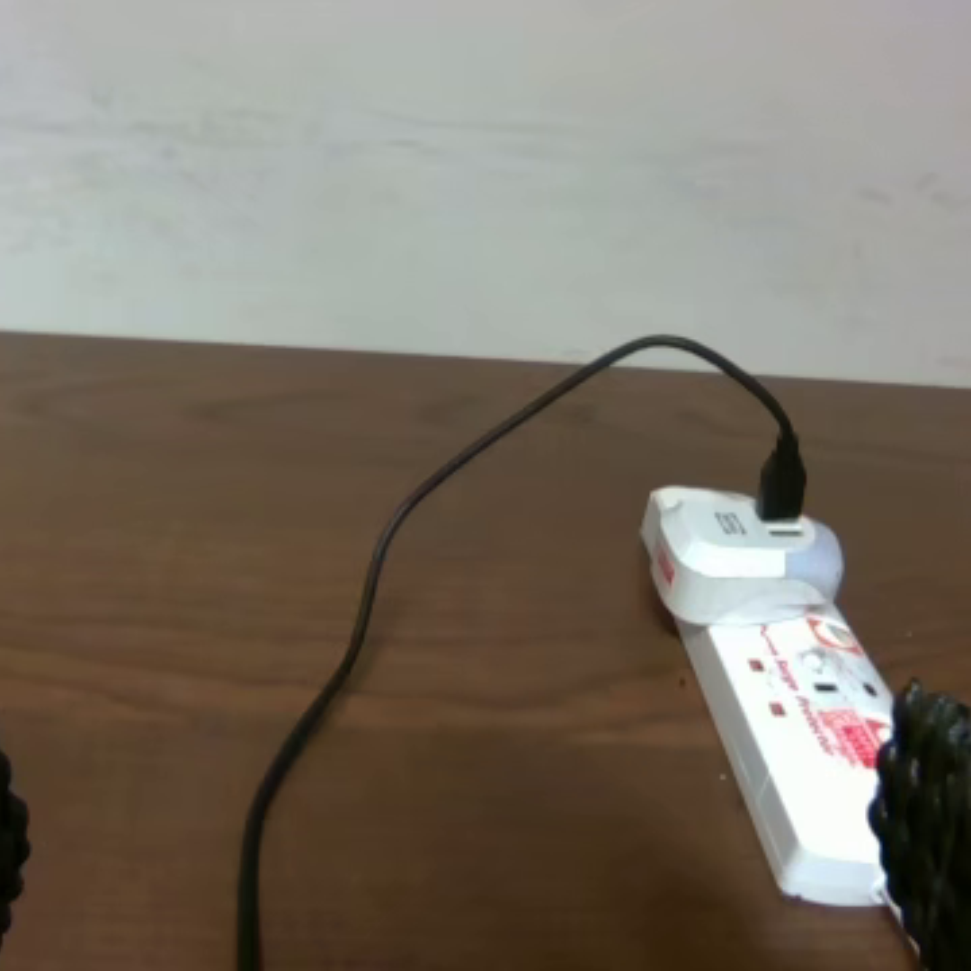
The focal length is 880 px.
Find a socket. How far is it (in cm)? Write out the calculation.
Pixel: (802, 713)
Edge pixels: (769, 624), (877, 903)
Size in the image = √((877 − 769)² + (903 − 624)²) = 299 px
True size ≈ 10.0 cm
Depth = focal length × true size ÷ size in the image = 880 × 10.0 ÷ 299 = 29.4 cm
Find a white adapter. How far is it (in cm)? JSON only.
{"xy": [740, 548], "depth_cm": 33.2}
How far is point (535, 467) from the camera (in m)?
0.486
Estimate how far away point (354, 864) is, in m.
0.270
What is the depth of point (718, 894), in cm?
26.6
